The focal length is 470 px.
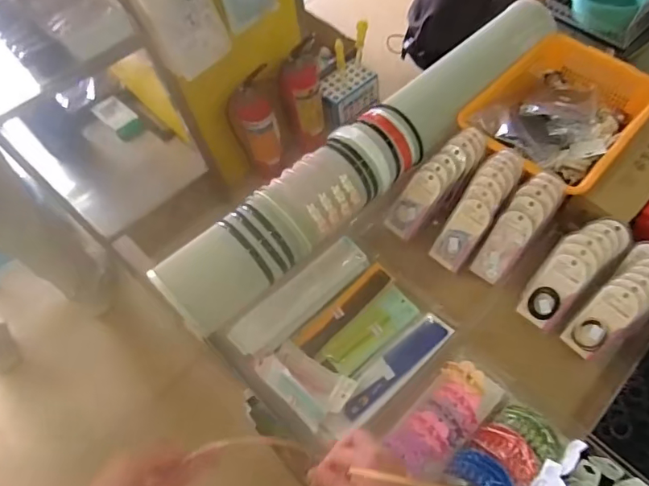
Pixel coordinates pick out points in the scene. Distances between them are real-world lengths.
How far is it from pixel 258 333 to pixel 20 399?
1.318 metres

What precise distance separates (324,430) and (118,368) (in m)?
1.299

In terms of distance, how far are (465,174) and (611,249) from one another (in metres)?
0.291

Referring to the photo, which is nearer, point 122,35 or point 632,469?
point 632,469

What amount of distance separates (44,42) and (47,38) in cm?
1.6

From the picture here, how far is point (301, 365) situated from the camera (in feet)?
2.595

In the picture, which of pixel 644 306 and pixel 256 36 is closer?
pixel 644 306

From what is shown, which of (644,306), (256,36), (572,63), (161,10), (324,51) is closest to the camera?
(644,306)

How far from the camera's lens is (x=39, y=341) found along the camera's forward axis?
67.46 inches

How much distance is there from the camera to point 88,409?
1776 mm

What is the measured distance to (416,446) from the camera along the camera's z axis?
0.683 m

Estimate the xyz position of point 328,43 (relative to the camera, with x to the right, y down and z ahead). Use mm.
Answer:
(29, -816, 1948)

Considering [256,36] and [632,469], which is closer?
[632,469]

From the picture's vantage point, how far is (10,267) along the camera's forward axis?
1.606 m

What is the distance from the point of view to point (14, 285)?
1.620 m

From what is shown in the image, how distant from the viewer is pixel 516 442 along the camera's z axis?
66.6cm

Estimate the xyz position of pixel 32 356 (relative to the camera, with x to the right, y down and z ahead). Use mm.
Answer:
(-957, 381, 1710)

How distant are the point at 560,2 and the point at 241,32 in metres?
1.638

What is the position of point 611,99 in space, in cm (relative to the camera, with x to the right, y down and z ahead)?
(63.7, -31.8, 97.7)

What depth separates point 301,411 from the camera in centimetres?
74.3

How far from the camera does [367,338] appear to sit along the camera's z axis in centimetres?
81.5

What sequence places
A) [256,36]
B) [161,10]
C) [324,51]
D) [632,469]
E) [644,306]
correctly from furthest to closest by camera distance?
[324,51] > [256,36] > [161,10] > [644,306] > [632,469]

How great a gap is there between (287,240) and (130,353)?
4.039 ft
